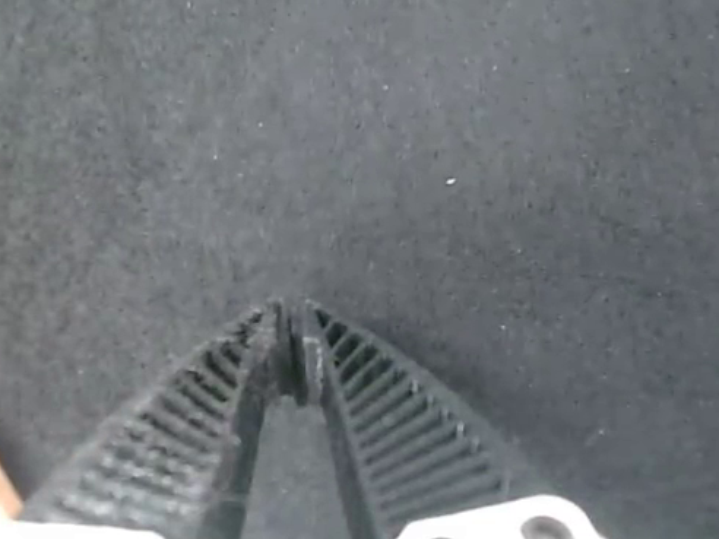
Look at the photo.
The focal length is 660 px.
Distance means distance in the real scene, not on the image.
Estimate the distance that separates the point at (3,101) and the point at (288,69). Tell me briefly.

approx 6 cm

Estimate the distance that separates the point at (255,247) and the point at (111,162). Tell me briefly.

approx 4 cm

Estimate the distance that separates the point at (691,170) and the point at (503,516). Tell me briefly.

approx 9 cm

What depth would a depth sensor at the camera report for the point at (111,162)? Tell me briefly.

Close to 14 cm.

